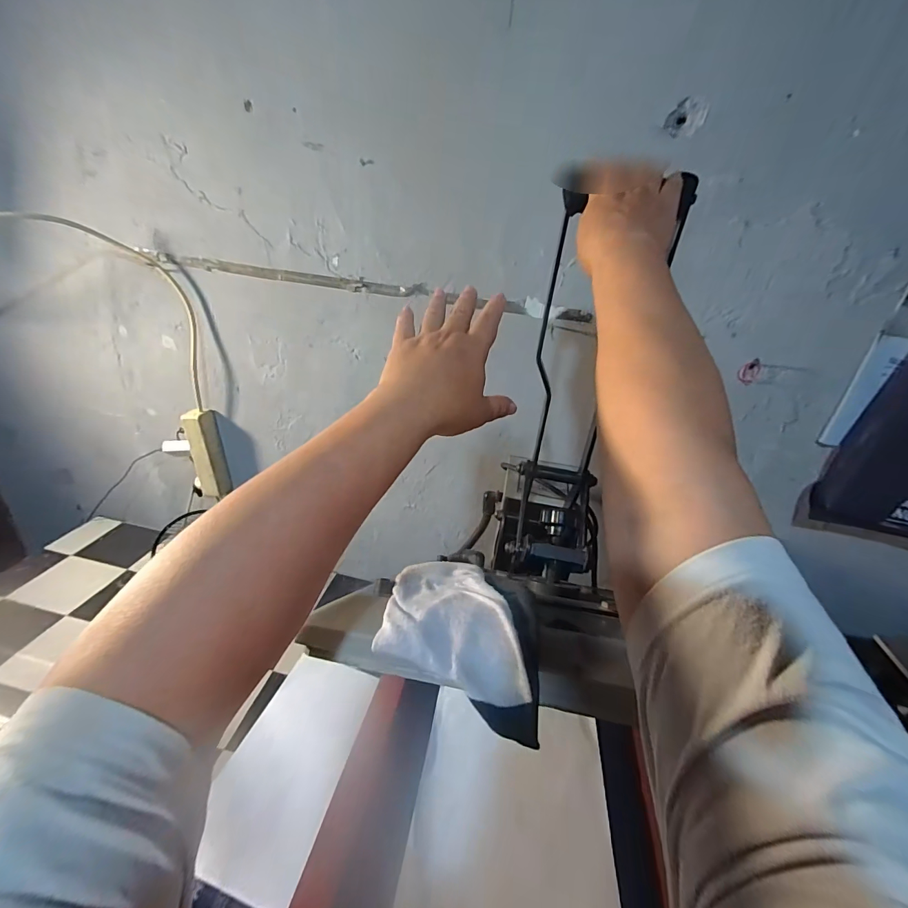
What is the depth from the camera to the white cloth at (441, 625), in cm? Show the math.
Edges: (371, 645), (520, 645)
True span across the view ≈ 11.5 cm
Apparent span = 520 - 371 = 149 px
Focal length ≈ 400 px
Distance from the camera = focal length × true span / apparent span = 400 × 11.5 / 149 = 30.9 cm
